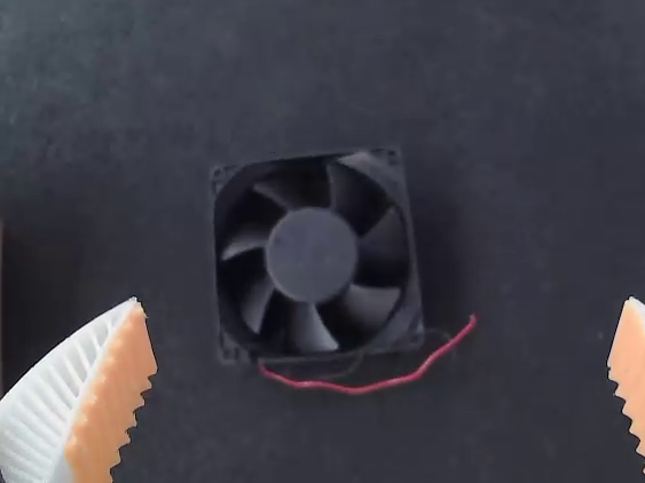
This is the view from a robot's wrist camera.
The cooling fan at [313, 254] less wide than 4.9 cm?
no
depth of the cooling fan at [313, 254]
around 11.2 in
